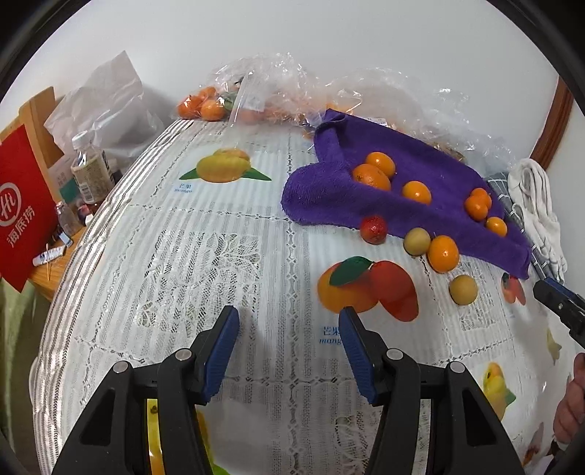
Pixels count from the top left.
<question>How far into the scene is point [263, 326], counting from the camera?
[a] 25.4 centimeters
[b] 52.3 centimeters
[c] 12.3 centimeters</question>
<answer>c</answer>
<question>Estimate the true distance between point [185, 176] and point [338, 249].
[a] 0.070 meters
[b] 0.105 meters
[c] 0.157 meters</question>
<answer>c</answer>
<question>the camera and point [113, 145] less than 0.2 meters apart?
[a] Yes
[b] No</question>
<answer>b</answer>
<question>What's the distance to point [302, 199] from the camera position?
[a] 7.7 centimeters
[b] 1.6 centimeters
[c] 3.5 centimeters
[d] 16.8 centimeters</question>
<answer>d</answer>
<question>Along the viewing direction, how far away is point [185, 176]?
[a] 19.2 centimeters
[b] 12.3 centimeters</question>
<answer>a</answer>
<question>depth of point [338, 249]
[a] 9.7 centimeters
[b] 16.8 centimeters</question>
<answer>b</answer>
